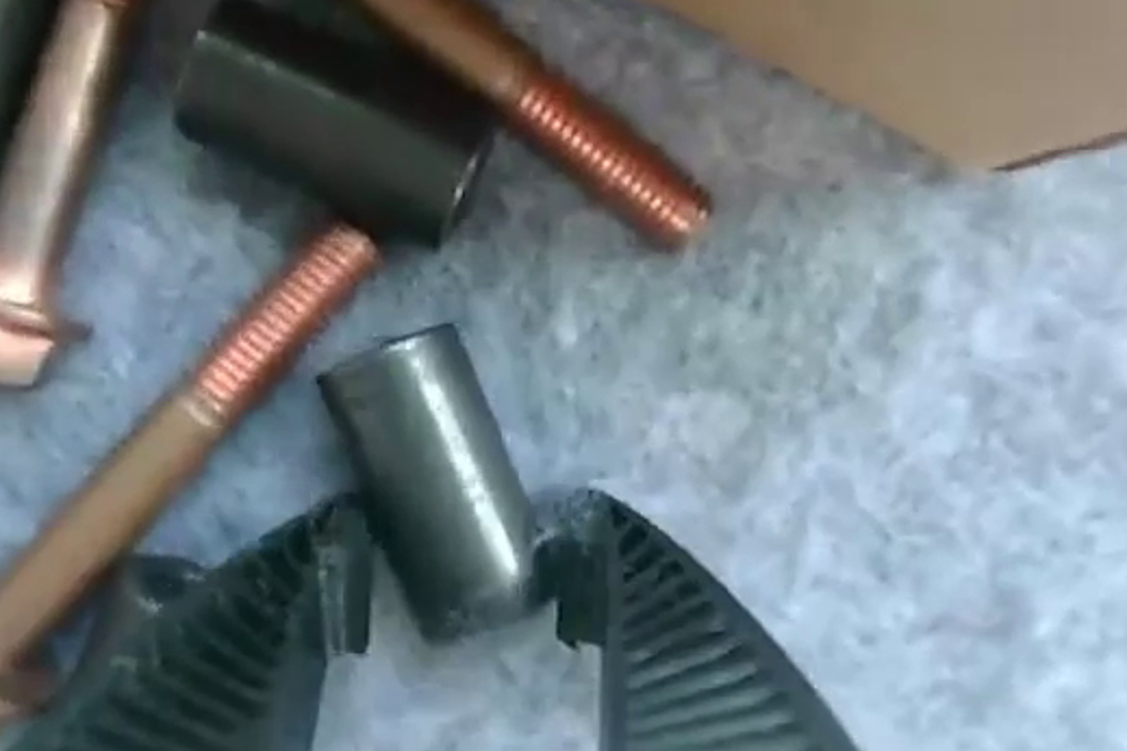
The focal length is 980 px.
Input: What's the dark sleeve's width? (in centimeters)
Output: 1.7 centimeters
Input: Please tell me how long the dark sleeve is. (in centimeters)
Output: 3.4 centimeters
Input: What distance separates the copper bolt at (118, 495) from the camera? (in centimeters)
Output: 11.3 centimeters
